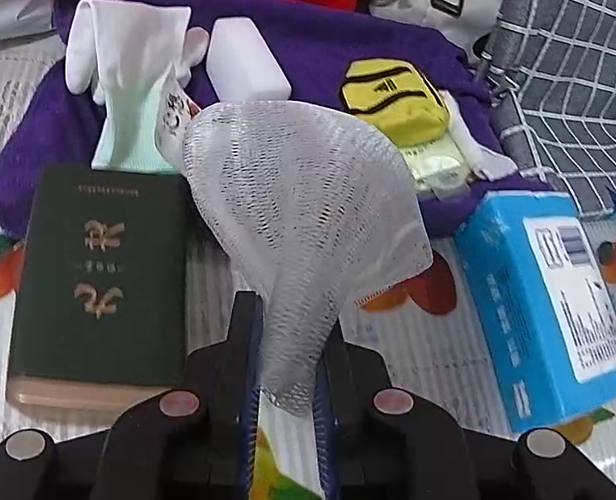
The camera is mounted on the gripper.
1. The spot at (597, 286) further away than the spot at (277, 204)? Answer in JSON.
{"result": true}
2. Tell me the distance between the spot at (569, 222) and the spot at (188, 493). Answer in millimetres. Answer in JSON.
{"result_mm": 334}
3. Give me the range from the camera to the spot at (23, 2). Answer in millimetres. Answer in JSON.
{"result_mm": 298}
4. Could you figure out which of the spot at (595, 8) and the spot at (569, 222) is farther away? Answer in JSON.
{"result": "spot at (595, 8)"}
5. How far away does the spot at (19, 326) sit from the point where this was shot? Answer in millimetres. Answer in JSON.
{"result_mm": 187}
6. Say the depth of the spot at (188, 493). Answer in millimetres. Answer in JSON.
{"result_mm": 70}
